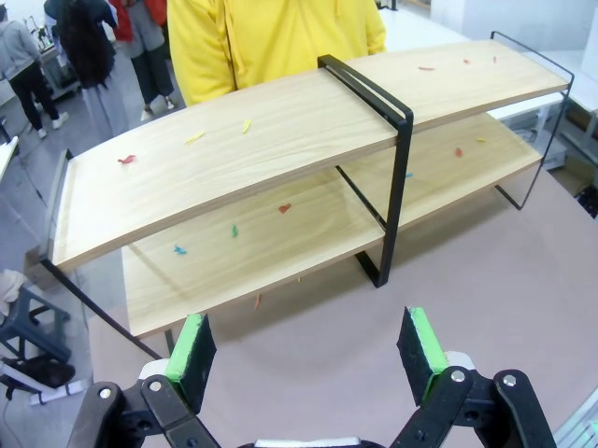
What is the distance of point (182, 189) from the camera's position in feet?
1.084

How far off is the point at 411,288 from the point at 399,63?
0.396m

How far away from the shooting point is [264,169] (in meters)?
0.334

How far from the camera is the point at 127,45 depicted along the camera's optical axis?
2354mm

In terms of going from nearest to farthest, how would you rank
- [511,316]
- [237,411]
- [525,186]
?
1. [237,411]
2. [511,316]
3. [525,186]

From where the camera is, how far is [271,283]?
46.1cm

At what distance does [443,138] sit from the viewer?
0.614 m

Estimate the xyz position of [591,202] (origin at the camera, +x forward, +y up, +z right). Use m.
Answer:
(1.533, 0.167, 1.820)

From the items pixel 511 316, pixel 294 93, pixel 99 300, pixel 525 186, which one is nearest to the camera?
pixel 294 93

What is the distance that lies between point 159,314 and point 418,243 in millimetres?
500

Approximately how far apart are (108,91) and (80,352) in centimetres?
187.4

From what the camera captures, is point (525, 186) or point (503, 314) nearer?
point (503, 314)

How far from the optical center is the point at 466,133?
617 millimetres

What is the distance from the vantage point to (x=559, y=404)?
0.412 metres

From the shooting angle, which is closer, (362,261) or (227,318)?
(227,318)

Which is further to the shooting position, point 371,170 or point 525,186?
point 525,186

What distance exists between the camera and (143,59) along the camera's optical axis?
255.2cm

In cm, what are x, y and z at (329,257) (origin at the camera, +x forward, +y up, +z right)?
(47.6, -4.0, 4.3)

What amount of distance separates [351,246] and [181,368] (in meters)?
0.401

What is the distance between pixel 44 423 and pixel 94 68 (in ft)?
7.483

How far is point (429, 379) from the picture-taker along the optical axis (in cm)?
9.4

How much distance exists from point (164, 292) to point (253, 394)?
222 mm

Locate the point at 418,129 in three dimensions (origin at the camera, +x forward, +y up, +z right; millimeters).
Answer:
(360, 114, 136)
